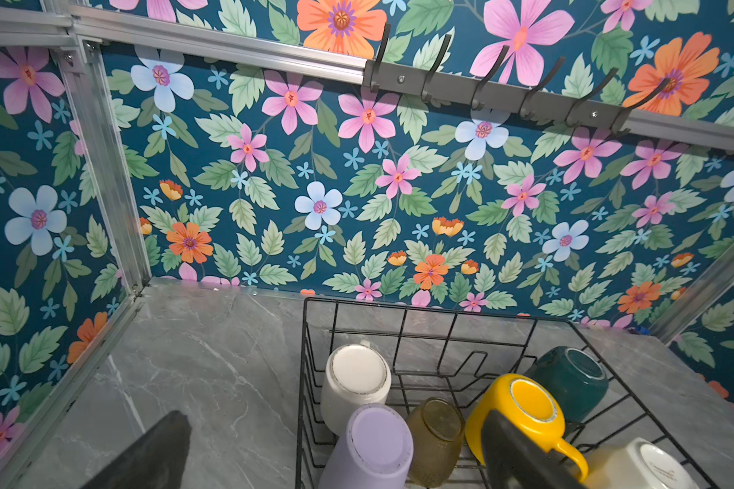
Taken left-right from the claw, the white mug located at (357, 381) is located two centimetres to the right.
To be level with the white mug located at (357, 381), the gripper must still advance nineteen centimetres.
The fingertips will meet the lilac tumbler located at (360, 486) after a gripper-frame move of two centimetres to the right, eighteen centimetres down and eight centimetres forward.
